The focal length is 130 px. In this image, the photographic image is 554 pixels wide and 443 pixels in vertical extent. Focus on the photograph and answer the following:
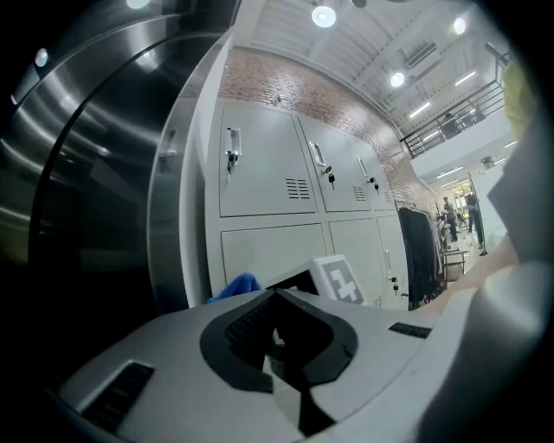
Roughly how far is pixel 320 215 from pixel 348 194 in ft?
0.550

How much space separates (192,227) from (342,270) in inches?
10.95

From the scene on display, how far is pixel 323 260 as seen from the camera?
0.400 feet

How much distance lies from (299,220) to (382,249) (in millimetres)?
407

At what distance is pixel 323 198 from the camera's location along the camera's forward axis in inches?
14.82

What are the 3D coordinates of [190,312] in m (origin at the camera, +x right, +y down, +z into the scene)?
(-0.053, 0.056, 0.062)

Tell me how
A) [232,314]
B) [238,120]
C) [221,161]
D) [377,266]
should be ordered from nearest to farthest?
[232,314], [221,161], [238,120], [377,266]

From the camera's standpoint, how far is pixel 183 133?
5.89 inches

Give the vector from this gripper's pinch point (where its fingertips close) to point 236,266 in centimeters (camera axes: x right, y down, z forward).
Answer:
(-8.9, 3.7, 14.4)

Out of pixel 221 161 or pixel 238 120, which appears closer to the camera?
pixel 221 161

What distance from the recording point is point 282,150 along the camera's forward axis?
1.198 feet

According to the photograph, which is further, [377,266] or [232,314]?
[377,266]

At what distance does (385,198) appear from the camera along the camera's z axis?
54.4 cm

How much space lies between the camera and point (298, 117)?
438 millimetres

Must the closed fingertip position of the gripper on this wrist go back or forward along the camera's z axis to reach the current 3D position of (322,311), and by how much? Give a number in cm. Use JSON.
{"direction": "back", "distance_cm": 4.2}

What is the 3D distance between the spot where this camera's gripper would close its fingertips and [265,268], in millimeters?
173

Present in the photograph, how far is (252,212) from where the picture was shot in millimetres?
291

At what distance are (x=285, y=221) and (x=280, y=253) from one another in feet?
0.247

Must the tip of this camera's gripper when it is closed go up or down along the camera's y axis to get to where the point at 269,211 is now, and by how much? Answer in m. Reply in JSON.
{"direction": "up", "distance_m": 0.078}

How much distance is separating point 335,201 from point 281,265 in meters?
0.263

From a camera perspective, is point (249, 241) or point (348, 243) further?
point (348, 243)

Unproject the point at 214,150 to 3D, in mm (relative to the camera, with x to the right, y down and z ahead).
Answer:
(-159, -184, 290)

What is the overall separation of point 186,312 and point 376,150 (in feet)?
8.423

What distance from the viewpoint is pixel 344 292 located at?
0.364 feet

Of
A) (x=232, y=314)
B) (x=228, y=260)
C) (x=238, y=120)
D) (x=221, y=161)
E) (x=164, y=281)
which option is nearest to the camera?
(x=232, y=314)

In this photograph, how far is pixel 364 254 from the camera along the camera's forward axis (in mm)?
394

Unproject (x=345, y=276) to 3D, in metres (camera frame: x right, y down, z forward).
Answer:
(0.075, 0.059, 0.127)
